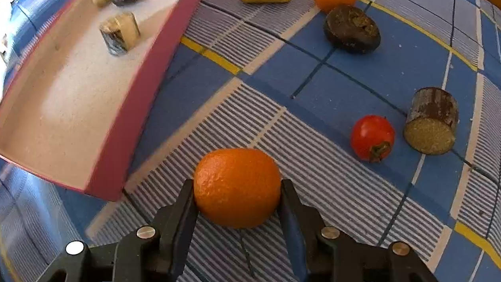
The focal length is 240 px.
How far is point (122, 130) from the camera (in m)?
0.13
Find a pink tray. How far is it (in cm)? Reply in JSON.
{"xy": [164, 42], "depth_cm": 16.3}
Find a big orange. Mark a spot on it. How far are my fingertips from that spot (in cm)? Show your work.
Where the fingertips would meet: pixel (240, 188), depth: about 12.9 cm
Big orange: pixel (237, 187), depth: about 10.1 cm
Forward = object depth - fingertip depth = 10.1 - 12.9 = -2.8 cm
Right of the fingertips: about -0.1 cm
Down from the fingertips: about -0.8 cm
Total distance = sqrt(forward^2 + right^2 + down^2) = sqrt((-2.8)^2 + (-0.1)^2 + (-0.8)^2) = 2.9 cm
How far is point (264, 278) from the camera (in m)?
0.10
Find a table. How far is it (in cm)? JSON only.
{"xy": [322, 89], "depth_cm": 15.5}
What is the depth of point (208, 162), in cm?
11.0
